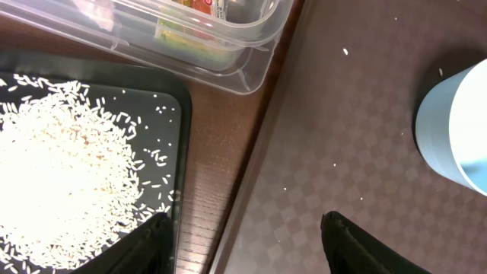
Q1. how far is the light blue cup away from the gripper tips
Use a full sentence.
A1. The light blue cup sits 0.199 m from the gripper's fingertips.

